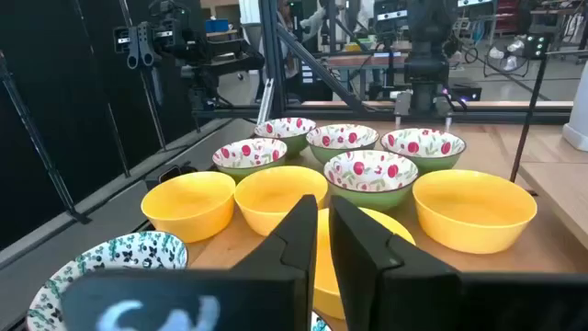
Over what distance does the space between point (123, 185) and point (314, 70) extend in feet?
6.31

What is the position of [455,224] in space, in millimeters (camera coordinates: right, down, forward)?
(168, 63, 301)

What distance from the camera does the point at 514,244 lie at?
32.0 centimetres

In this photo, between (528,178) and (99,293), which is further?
(528,178)

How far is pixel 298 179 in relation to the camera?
43.3 centimetres

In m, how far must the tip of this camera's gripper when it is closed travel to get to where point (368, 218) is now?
0.03

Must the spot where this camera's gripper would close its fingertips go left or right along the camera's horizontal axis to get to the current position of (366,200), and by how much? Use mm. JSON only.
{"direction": "right", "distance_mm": 82}

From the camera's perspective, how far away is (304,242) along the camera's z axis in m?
0.07

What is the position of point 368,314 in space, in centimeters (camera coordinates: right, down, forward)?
(1.8, 3.5, 6.8)

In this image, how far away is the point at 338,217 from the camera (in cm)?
9.1

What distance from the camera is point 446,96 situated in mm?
659

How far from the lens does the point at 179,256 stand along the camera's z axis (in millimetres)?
297

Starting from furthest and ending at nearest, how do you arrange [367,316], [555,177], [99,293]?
[555,177], [367,316], [99,293]

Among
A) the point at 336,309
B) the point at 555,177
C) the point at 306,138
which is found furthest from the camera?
the point at 306,138

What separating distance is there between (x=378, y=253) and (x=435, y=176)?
1.154ft

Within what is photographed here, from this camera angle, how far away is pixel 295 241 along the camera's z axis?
0.230 feet

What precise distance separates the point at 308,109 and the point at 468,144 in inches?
15.31

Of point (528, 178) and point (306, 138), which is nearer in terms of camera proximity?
point (528, 178)

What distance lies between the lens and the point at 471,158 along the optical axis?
0.51 meters

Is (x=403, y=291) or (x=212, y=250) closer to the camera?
(x=403, y=291)

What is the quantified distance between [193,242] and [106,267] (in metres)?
0.10

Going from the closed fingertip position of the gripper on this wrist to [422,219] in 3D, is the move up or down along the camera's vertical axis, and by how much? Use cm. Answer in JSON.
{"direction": "down", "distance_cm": 4.6}

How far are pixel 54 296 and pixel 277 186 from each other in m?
0.28

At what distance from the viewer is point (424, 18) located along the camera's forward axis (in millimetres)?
556

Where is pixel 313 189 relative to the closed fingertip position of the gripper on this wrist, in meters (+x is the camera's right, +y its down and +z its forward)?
(0.020, 0.018, 0.302)

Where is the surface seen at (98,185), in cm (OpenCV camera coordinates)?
(-133.3, 14.9, 202.0)

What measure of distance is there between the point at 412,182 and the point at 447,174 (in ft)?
0.18
